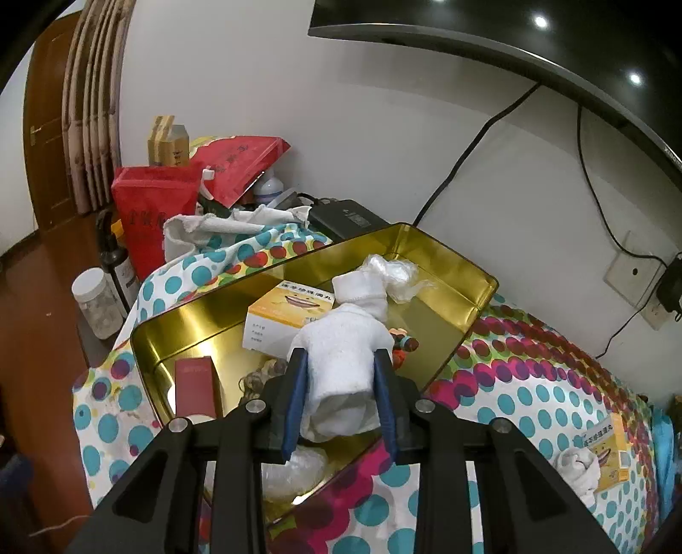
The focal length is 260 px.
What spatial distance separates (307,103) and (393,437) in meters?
0.514

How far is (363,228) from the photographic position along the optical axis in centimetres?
37.0

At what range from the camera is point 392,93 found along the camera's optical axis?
310 mm

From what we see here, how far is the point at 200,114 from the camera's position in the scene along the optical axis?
1.906 ft

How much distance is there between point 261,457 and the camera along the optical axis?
6.3 centimetres

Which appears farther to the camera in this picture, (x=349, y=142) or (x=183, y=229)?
(x=349, y=142)

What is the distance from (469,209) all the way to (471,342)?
0.634 ft

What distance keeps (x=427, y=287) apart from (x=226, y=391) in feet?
0.854

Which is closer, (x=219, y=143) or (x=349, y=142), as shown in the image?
(x=349, y=142)

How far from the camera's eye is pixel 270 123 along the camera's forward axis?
46.4 centimetres

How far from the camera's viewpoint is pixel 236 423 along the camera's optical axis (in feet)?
0.221

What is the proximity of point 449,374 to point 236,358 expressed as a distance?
7.67 inches

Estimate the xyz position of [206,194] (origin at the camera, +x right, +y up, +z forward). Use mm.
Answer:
(-205, 145, 346)

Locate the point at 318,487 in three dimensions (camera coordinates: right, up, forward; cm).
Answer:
(-1.1, -10.0, 10.5)

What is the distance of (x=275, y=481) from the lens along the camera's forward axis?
0.105 meters

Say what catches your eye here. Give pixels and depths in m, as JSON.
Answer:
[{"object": "red box", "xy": [198, 388], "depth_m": 0.143}, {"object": "yellow box", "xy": [281, 315], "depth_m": 0.162}, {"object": "spotted sheet", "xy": [533, 384], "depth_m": 0.228}, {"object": "rolled white cloth", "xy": [345, 354], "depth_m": 0.111}, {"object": "open tin", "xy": [448, 260], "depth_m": 0.314}]

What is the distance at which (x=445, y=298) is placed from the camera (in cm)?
31.4

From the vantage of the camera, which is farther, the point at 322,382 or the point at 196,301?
the point at 196,301
